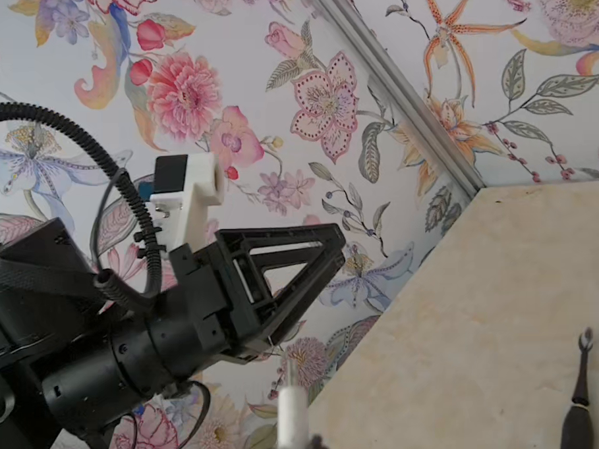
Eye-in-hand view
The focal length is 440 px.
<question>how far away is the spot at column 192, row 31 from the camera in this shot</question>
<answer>72.0 cm</answer>
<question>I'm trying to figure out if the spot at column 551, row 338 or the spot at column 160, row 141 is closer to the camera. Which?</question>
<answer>the spot at column 551, row 338</answer>
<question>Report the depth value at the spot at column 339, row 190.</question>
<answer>80.7 cm</answer>
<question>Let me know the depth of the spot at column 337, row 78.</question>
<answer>80.2 cm</answer>
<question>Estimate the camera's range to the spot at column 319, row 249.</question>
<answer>28.7 cm</answer>
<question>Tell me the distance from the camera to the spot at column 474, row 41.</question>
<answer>62.4 cm</answer>
